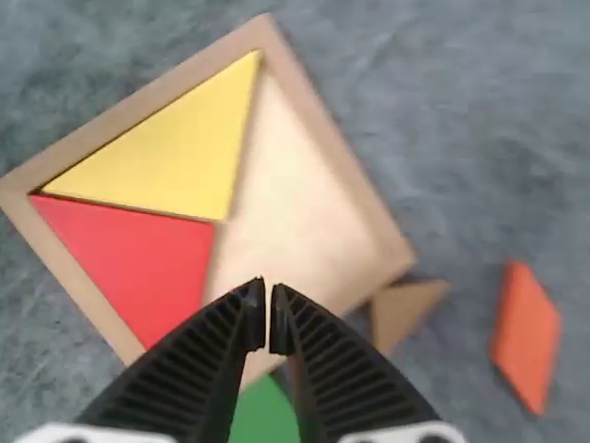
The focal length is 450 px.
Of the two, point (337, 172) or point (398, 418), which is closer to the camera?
point (398, 418)

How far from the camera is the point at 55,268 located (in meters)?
0.17

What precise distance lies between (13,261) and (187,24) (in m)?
0.12

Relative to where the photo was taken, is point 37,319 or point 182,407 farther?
point 37,319

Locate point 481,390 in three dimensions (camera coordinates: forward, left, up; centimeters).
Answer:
(21.6, -8.8, -8.0)

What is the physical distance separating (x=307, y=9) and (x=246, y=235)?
0.10 metres

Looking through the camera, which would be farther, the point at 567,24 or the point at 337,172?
the point at 567,24

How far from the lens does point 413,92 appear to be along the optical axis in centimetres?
20.4

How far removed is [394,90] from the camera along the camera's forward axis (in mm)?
202

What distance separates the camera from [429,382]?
212 millimetres

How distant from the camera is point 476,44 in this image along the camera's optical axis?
0.683 ft

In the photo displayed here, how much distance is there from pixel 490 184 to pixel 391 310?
7.6 cm

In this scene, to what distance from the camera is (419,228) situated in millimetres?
207

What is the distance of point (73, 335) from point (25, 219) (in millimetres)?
50

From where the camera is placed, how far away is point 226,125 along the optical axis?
18.1 centimetres

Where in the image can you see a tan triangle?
(405,306)

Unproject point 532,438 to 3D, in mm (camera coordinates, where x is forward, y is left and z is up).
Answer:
(222, -115, -105)

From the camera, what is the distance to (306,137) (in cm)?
19.3

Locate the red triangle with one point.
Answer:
[124,257]

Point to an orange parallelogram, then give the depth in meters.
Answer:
(524, 334), 0.210 meters
